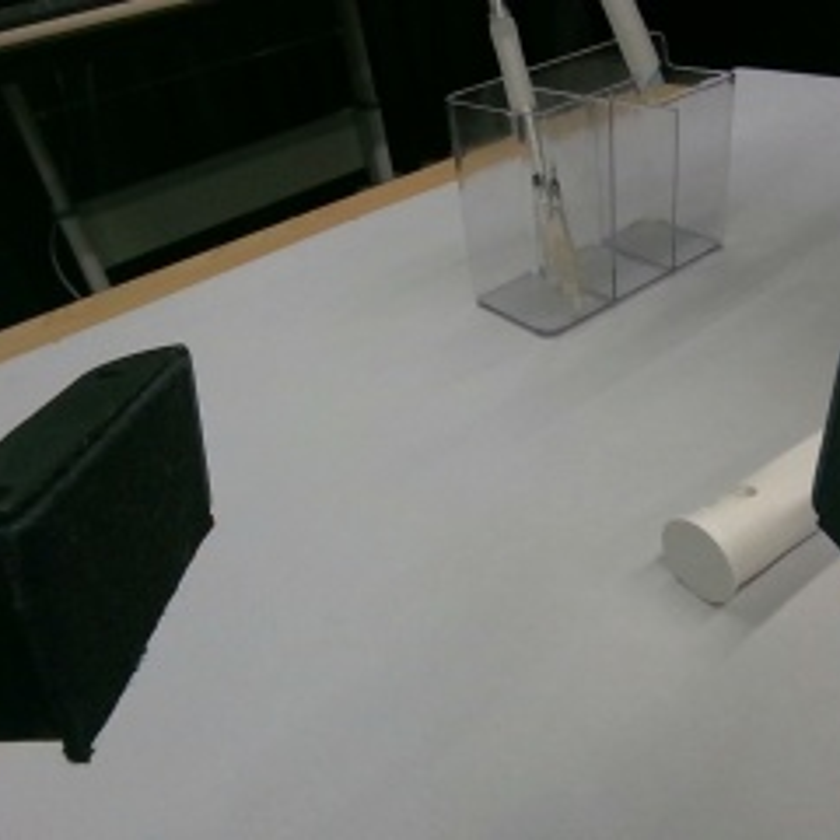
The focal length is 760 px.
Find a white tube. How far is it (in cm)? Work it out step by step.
Pixel: (722, 540)
Edges: (736, 489), (777, 558)
Size in the image = sqrt((777 - 736)^2 + (558 - 489)^2) = 80 px
True size: about 2.2 cm
Depth = focal length * true size / size in the image = 760 * 2.2 / 80 = 20.9 cm
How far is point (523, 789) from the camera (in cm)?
18.4
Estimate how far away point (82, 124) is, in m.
1.75
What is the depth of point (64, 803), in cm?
19.8
